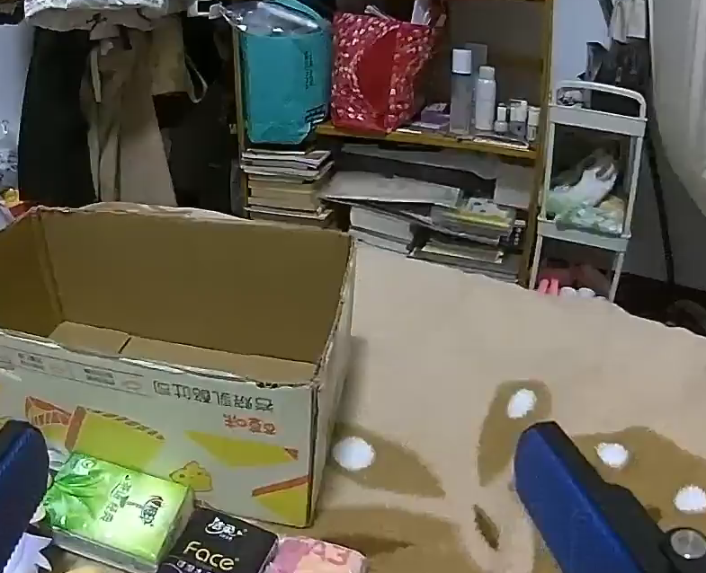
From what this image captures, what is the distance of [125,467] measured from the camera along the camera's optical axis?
278mm

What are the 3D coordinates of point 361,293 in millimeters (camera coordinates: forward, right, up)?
(520, 8, -6)

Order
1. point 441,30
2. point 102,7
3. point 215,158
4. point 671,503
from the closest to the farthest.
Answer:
1. point 671,503
2. point 102,7
3. point 441,30
4. point 215,158

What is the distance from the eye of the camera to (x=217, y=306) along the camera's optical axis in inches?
15.12

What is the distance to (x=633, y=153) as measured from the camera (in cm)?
95.4

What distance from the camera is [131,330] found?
0.41 meters

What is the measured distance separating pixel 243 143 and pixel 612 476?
1.11 metres

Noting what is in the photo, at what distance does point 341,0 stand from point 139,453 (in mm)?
1068

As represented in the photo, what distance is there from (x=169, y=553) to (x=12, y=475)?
0.20m

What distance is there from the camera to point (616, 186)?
41.51 inches

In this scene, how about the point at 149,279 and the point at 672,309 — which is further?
the point at 672,309

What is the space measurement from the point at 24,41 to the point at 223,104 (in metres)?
0.57

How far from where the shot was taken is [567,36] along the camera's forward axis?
3.702 feet

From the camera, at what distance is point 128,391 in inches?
9.47

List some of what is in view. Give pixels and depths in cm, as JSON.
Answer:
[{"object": "green tissue pack", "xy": [117, 511], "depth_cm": 24.8}, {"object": "empty cardboard box", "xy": [139, 363], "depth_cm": 22.9}]

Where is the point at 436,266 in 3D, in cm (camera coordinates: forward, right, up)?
(58.0, 8.8, 2.1)

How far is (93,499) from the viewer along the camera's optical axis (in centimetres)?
25.0

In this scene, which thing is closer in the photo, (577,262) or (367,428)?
(367,428)
